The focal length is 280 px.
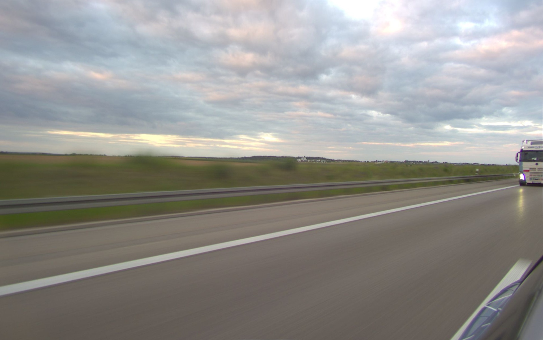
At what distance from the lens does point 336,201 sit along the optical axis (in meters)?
11.8

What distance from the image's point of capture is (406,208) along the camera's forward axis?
400 inches

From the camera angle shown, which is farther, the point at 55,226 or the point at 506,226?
the point at 506,226

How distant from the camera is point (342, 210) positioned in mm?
9670

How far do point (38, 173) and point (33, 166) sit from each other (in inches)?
16.9

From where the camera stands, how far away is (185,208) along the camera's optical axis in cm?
879

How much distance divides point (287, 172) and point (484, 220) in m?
9.38

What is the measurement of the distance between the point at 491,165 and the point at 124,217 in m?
55.9

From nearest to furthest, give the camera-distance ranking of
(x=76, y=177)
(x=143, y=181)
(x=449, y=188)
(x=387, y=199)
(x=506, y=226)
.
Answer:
(x=506, y=226), (x=76, y=177), (x=143, y=181), (x=387, y=199), (x=449, y=188)

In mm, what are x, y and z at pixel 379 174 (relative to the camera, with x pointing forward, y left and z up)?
(21458, -8496, -566)

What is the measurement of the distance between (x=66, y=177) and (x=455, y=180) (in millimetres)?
28568

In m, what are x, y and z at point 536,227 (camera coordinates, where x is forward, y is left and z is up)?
(7.00, -6.69, -1.45)

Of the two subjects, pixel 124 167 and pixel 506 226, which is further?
pixel 124 167

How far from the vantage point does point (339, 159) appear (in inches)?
781

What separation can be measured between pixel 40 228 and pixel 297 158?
41.2 feet

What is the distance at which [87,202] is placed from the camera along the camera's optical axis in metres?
6.83

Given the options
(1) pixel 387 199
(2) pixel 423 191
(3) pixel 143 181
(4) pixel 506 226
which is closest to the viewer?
(4) pixel 506 226

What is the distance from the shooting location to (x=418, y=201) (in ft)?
40.1

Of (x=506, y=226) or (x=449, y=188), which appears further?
(x=449, y=188)

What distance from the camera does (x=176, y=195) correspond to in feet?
27.2

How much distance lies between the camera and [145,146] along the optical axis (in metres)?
11.5

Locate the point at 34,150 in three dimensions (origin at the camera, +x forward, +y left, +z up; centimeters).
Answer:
(941, 781, 53)

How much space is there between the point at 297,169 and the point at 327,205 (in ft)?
20.5
